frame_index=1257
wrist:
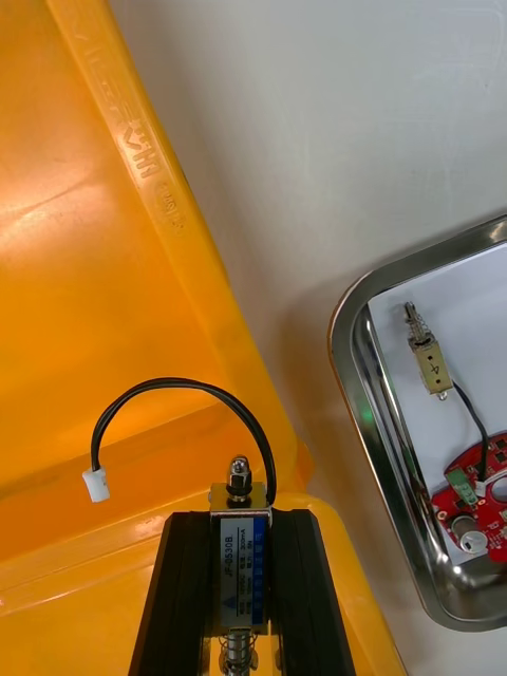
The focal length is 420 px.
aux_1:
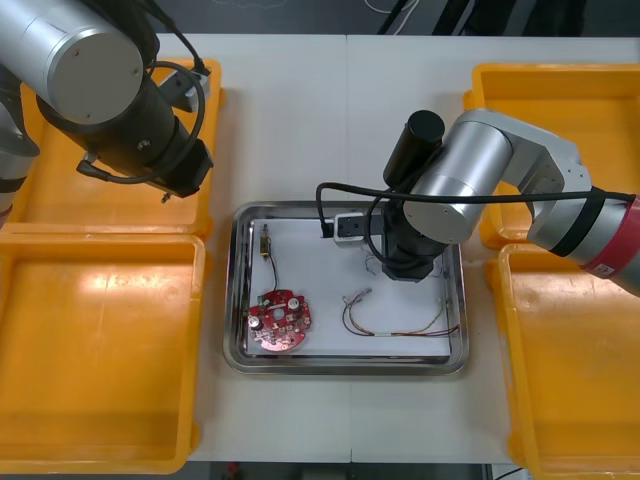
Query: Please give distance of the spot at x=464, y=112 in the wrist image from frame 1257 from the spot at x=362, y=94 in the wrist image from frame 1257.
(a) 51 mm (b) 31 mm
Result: a
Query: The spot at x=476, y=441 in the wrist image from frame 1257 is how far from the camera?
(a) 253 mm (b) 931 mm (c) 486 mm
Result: a
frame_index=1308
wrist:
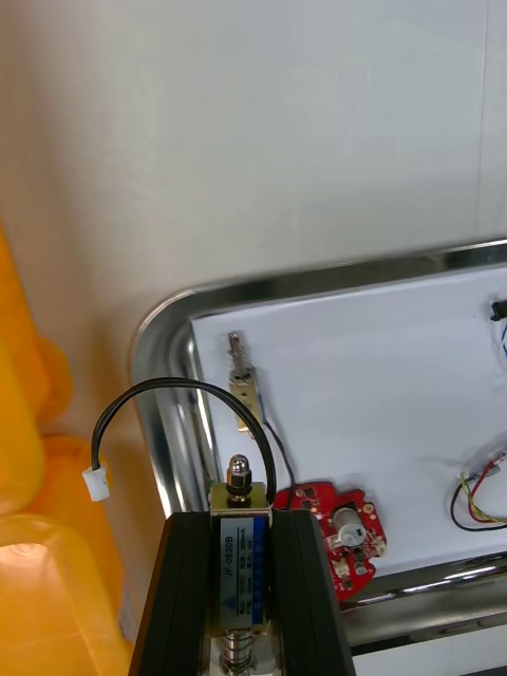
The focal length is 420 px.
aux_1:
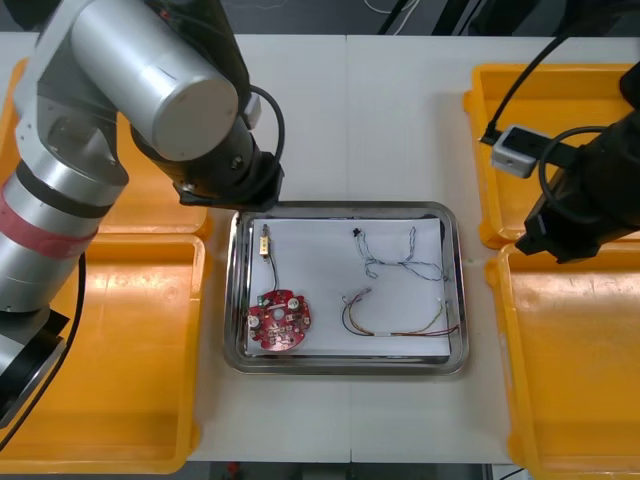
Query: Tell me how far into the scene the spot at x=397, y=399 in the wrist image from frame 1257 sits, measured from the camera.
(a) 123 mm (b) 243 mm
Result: b
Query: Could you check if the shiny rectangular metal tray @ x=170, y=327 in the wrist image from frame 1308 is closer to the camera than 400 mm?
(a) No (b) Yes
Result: b
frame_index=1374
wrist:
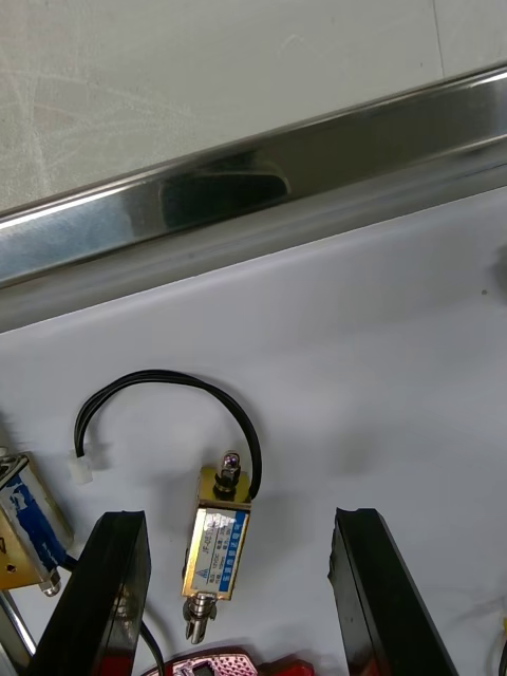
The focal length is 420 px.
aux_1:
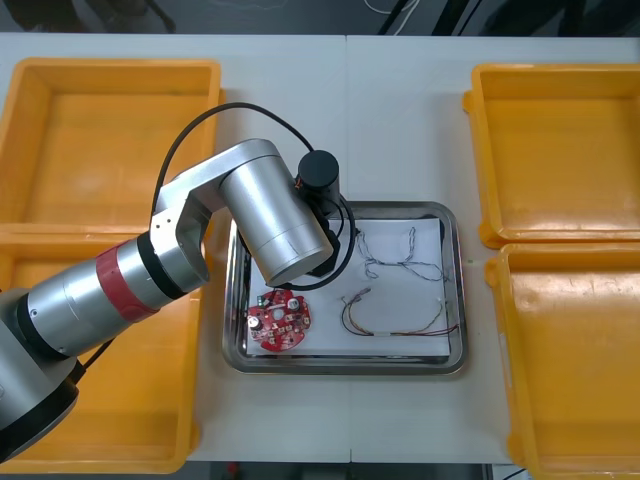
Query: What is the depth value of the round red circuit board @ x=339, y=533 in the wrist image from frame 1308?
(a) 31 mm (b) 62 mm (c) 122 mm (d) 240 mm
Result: d
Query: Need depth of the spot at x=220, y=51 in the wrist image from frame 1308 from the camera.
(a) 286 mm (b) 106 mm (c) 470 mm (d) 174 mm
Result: d
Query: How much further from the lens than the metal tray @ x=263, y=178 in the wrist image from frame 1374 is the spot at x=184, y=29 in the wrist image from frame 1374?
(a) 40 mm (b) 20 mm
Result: b
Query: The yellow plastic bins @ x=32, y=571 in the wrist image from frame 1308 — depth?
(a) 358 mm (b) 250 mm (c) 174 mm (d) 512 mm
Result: b
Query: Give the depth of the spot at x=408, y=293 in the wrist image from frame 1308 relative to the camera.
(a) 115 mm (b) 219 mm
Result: b
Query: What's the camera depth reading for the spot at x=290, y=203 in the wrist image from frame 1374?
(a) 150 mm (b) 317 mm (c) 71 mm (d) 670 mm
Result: c
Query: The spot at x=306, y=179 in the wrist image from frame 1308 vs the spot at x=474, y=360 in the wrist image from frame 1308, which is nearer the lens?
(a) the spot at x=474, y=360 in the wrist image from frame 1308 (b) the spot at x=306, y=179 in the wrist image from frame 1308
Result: b
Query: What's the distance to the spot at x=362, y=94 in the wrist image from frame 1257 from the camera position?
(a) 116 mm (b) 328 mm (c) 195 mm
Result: c
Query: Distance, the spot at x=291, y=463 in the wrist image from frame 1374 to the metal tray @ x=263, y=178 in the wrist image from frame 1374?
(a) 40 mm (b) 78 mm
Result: b
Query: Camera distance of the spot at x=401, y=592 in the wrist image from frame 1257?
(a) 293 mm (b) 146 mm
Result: a
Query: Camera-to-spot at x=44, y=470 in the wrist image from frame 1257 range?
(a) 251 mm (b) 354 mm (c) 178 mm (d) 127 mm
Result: a
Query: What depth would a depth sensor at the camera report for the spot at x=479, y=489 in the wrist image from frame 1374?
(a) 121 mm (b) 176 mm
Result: a
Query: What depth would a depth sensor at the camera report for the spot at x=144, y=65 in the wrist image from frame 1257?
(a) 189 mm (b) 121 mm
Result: a
